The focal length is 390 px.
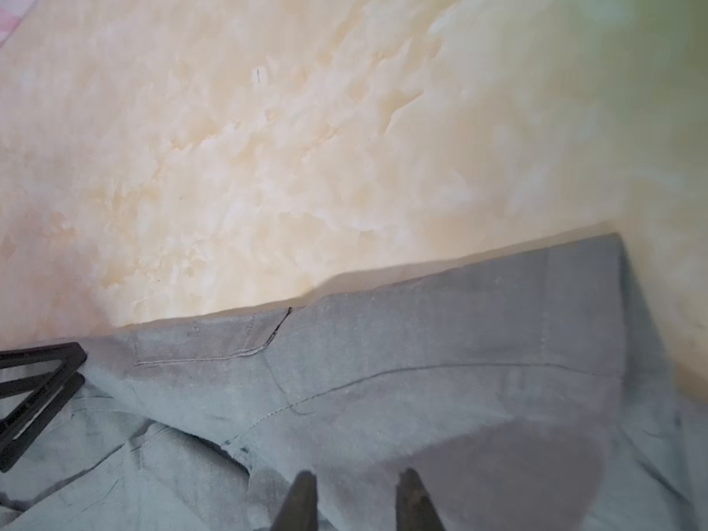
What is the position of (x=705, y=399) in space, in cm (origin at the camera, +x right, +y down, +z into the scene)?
(12.6, 4.5, 13.9)

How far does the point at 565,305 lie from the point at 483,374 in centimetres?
4.2

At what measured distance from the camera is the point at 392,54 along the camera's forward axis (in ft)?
0.675

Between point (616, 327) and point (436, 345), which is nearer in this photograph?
point (616, 327)

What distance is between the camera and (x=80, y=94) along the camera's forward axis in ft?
1.180

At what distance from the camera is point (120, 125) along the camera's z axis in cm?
32.6

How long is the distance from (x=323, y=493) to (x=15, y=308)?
1.361 feet

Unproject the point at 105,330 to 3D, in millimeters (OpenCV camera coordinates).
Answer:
(-209, 52, 326)

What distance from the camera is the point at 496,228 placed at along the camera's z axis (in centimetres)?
17.7

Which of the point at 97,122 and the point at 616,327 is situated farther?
the point at 97,122

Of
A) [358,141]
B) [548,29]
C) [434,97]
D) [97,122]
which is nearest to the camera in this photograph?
[548,29]

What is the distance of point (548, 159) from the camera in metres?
0.168

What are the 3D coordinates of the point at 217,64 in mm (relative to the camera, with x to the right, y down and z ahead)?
(-94, -130, 271)

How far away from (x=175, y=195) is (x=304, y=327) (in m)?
0.152

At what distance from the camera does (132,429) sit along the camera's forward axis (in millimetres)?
289

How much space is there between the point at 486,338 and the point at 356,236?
8.4 cm

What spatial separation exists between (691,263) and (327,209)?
0.162 metres

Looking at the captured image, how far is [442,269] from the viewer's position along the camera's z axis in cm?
18.8

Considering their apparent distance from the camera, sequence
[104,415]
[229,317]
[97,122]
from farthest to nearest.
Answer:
1. [97,122]
2. [104,415]
3. [229,317]

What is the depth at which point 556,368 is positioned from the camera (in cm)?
15.3

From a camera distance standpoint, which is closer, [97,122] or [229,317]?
[229,317]

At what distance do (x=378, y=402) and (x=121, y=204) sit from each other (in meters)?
0.269

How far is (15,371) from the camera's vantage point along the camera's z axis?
0.904 feet
